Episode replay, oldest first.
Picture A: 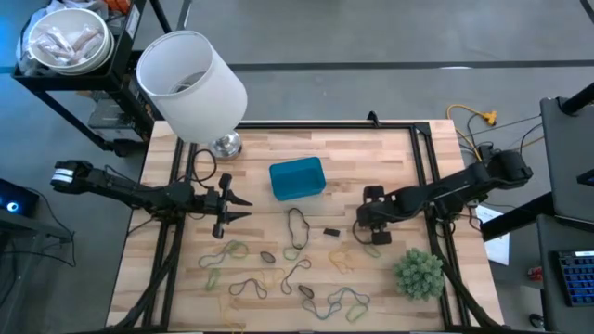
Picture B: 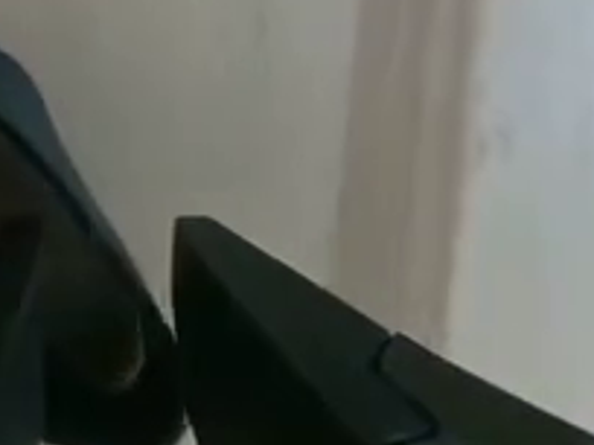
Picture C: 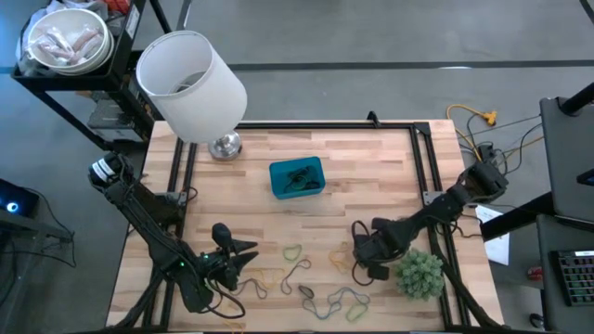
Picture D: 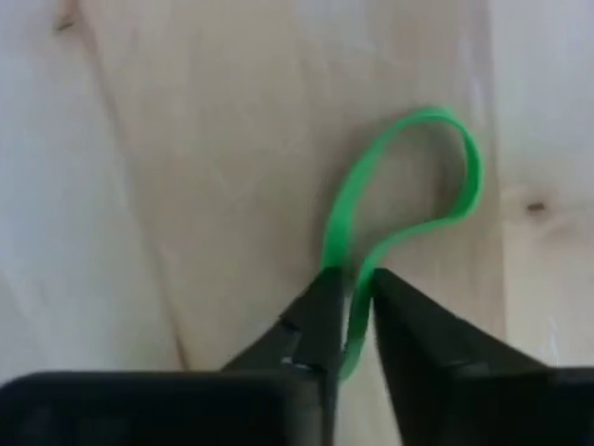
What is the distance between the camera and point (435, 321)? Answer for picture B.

about 0.147 meters

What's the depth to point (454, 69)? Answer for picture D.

about 0.086 meters

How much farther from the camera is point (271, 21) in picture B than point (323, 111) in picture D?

0.039 meters

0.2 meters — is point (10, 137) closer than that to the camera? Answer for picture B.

yep

